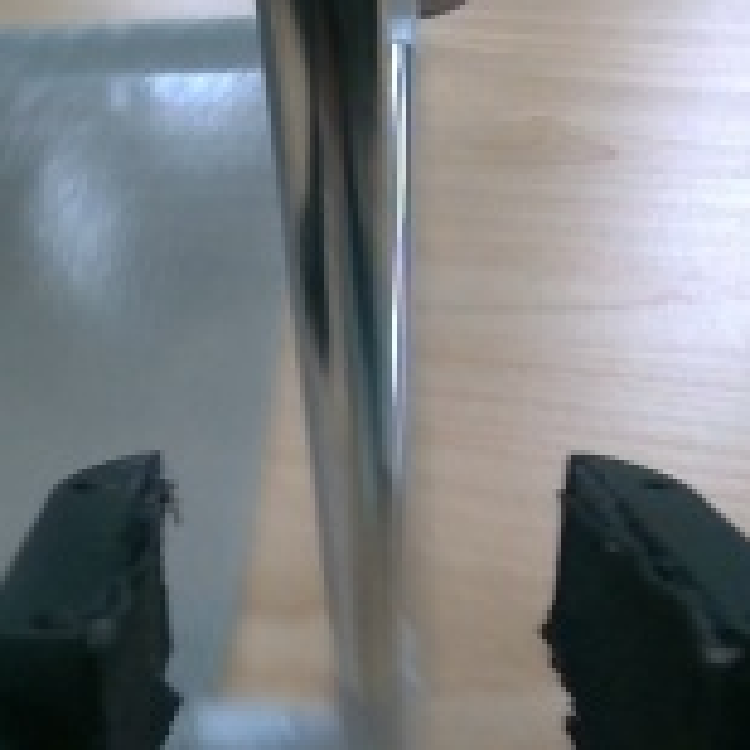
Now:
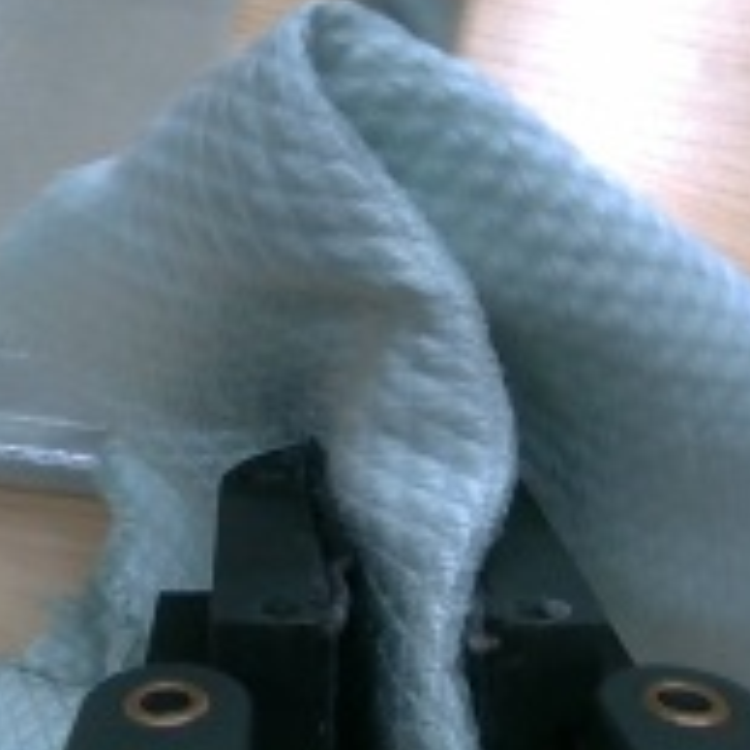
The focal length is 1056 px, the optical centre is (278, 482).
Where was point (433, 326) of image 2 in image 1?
out of view
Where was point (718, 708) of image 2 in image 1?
on the gripper
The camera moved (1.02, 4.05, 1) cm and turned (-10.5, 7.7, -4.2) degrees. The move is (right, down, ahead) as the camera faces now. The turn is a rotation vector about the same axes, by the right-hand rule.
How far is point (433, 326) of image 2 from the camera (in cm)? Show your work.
In image 1: out of view, so can't triangulate
Depth by eye ≈ 9.3 cm
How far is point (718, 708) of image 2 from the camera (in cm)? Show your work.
In image 1: it moves with the camera, so can't triangulate
Depth by eye ≈ 7.1 cm
